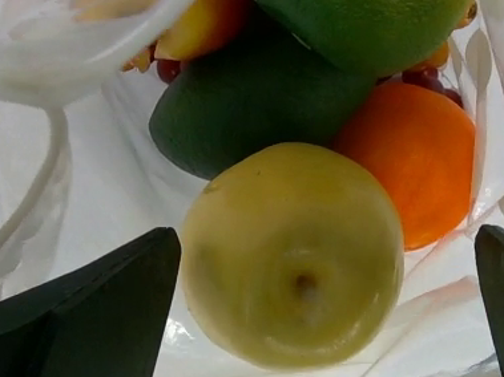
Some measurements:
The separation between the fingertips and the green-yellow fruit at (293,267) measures 0.5 inches.
